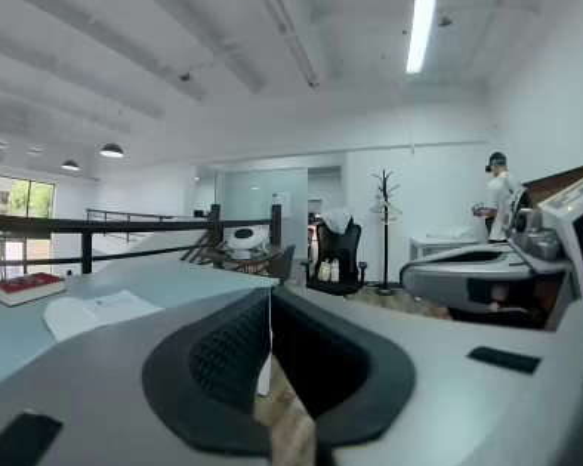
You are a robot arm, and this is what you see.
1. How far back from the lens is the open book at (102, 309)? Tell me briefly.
About 0.59 meters.
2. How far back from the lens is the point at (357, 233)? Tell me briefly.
Roughly 2.52 meters from the viewpoint.
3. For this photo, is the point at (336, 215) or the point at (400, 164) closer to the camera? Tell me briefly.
Pretty sure it's the point at (336, 215).
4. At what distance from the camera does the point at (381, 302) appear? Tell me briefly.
Estimated at 2.93 meters.
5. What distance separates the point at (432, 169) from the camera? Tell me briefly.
It's about 3.10 meters away.
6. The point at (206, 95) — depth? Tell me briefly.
I'd estimate 4.01 meters.
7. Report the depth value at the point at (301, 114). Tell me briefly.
3.72 meters or so.
